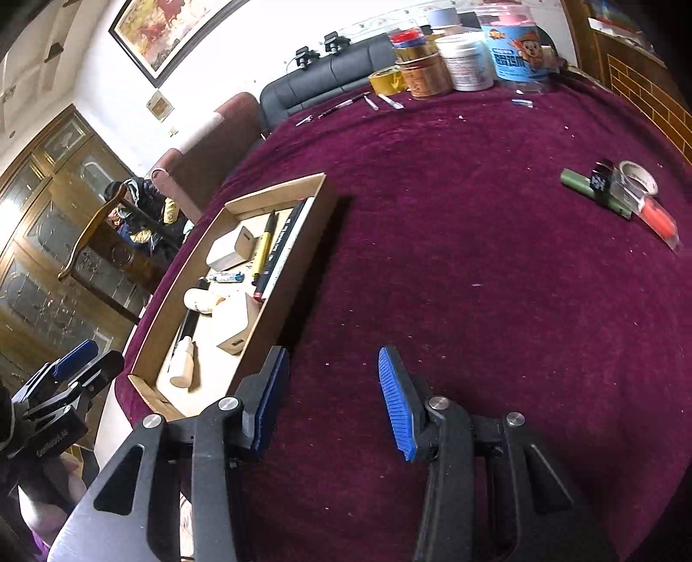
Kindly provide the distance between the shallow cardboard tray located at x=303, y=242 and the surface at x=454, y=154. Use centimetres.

20.1

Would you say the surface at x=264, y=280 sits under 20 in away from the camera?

Yep

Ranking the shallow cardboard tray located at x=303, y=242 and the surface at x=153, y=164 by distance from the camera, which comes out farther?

surface at x=153, y=164

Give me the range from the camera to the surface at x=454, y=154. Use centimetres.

25.9

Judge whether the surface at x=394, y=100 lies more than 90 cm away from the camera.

Nope

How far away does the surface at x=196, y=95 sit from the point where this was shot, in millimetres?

1564

